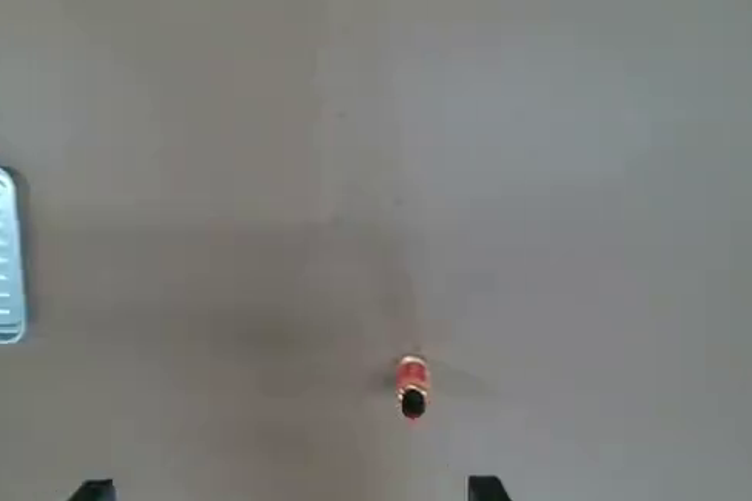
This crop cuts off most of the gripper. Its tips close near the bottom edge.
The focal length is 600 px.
How far laterally do the gripper fingers have to travel to be aligned with the slim red-capped oil bottle? No need to be exact. 0.09 m right
Would the hand remain short of the slim red-capped oil bottle following a 1 m forward move along its axis? no
